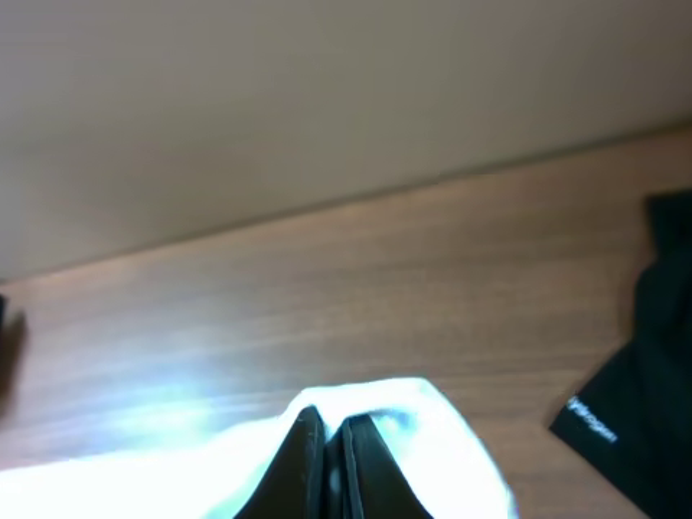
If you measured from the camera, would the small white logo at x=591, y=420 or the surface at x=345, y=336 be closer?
The small white logo at x=591, y=420.
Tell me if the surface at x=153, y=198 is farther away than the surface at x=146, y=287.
No.
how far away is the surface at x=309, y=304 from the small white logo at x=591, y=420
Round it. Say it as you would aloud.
Thirty-two centimetres.
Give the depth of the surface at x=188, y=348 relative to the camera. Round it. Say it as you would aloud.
Sixty centimetres.
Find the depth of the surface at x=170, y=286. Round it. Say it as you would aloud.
Sixty-five centimetres.
